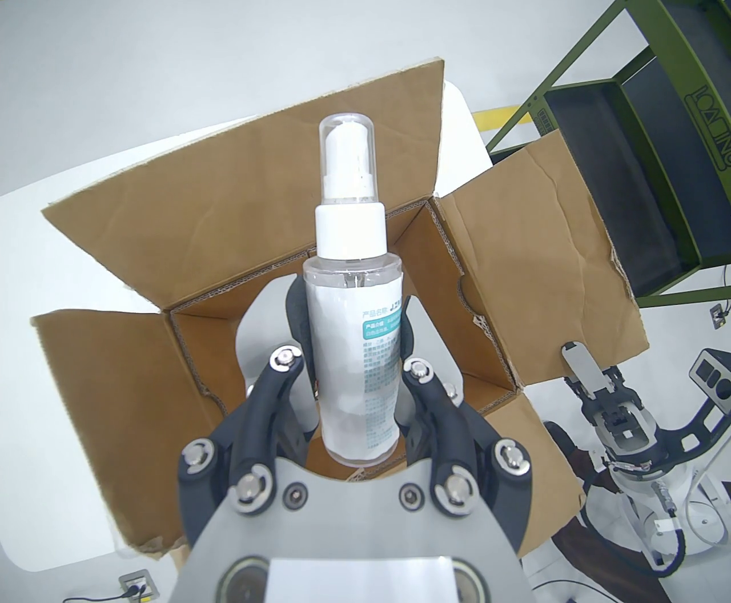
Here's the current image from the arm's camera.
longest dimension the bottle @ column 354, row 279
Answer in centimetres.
14.9 cm.

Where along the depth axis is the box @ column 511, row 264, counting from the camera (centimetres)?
Roughly 27.9 cm from the viewpoint.

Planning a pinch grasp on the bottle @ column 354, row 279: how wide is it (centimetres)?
About 3.7 cm.

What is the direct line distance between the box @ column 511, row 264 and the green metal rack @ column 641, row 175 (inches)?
I get 39.1 in.

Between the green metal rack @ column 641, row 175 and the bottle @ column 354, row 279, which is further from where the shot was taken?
Looks like the green metal rack.

